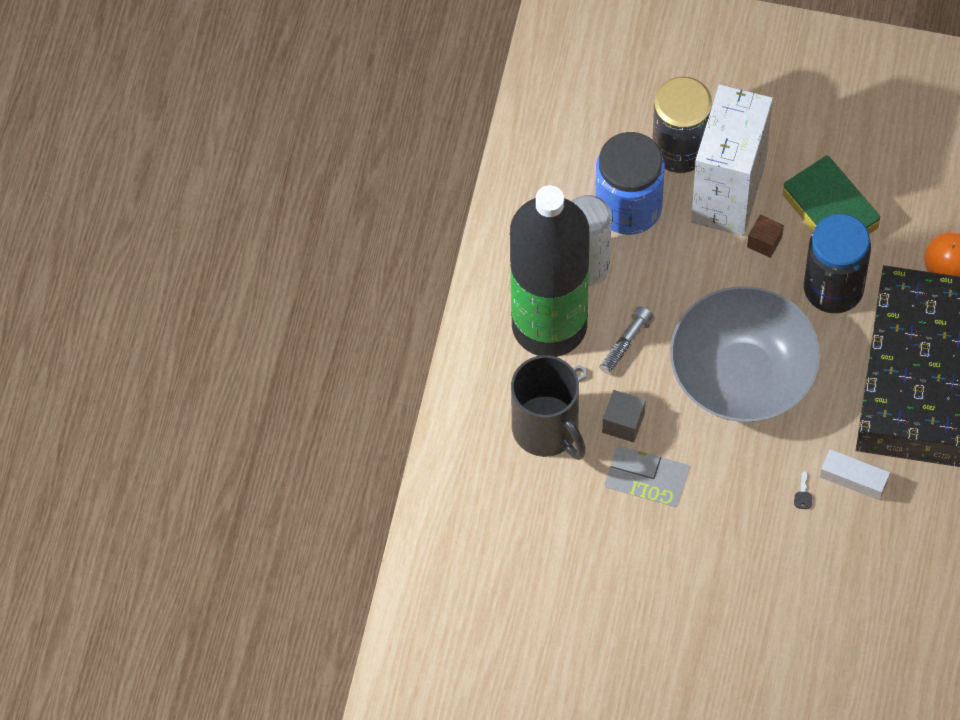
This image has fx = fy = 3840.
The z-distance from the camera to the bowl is 4.40 metres.
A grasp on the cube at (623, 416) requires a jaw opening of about 0.04 metres.
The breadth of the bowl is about 0.17 metres.
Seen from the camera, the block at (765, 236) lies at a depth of 4.44 metres.
